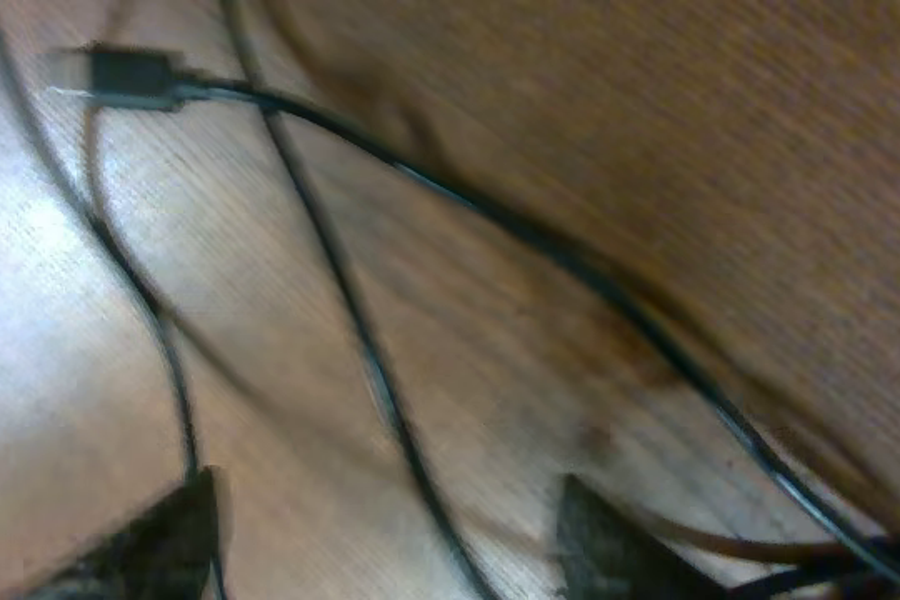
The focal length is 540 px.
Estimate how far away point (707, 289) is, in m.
0.102
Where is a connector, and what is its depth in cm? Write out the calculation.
Location: (127, 77)
Edges: (112, 107), (117, 47)
Span in the image = sqrt((117 - 112)**2 + (107 - 47)**2) = 60 px
Real span ~ 1.3 cm
Depth = focal length * real span / span in the image = 540 * 1.3 / 60 = 11.7 cm
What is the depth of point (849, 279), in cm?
9.4
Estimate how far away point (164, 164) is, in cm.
13.4
